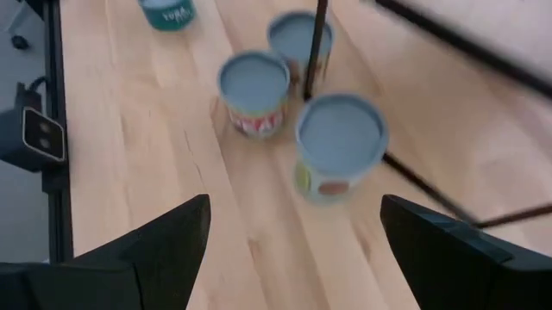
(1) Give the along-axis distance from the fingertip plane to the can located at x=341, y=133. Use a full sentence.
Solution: To be level with the can located at x=341, y=133, the gripper must still advance 98 mm.
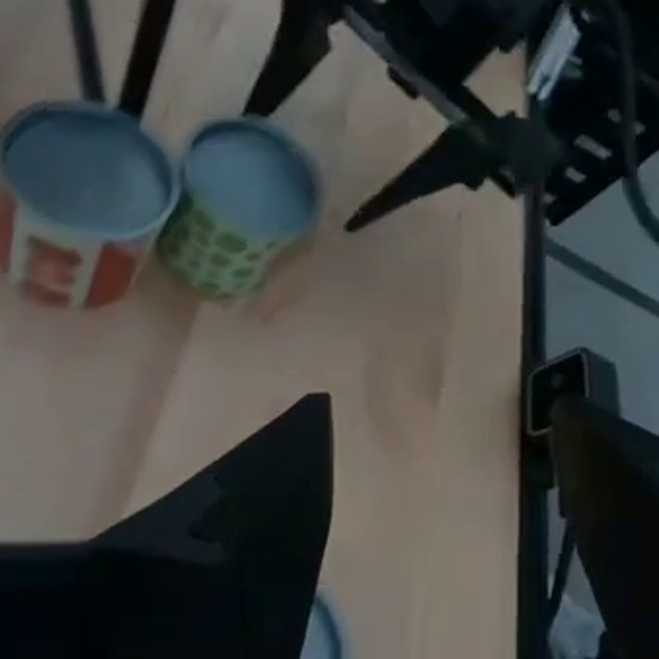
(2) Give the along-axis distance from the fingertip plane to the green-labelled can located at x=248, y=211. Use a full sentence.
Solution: To be level with the green-labelled can located at x=248, y=211, the gripper must still advance 175 mm.
